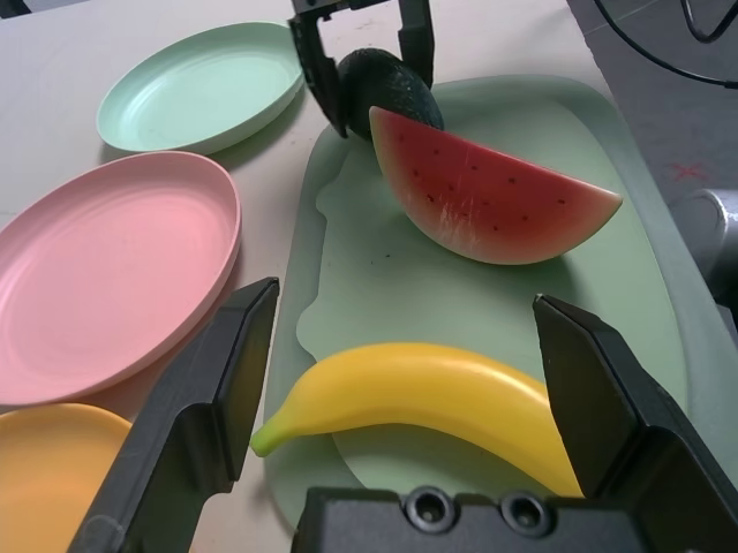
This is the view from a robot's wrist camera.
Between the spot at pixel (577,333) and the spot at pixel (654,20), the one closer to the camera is the spot at pixel (577,333).
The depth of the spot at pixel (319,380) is 20.1cm.
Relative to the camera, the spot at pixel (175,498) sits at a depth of 7.4cm.
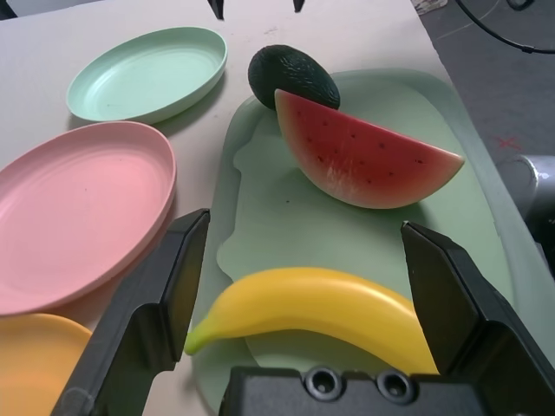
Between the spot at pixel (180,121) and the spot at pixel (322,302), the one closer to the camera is the spot at pixel (322,302).
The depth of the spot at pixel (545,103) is 127.1cm.
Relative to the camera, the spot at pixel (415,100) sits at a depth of 31.7cm.
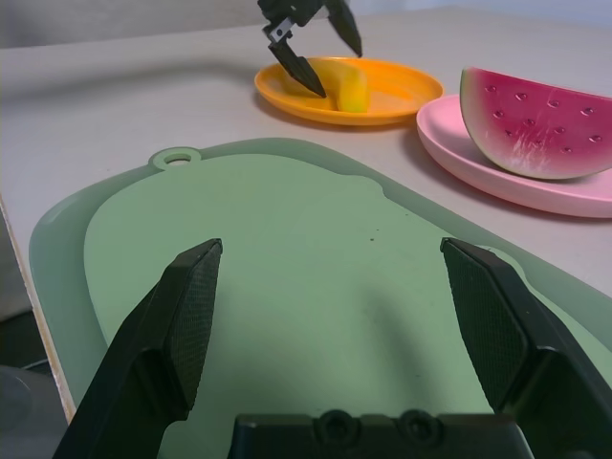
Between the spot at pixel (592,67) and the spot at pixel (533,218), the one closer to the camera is the spot at pixel (533,218).
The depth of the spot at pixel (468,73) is 26.5cm.
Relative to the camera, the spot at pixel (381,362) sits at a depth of 15.7cm.
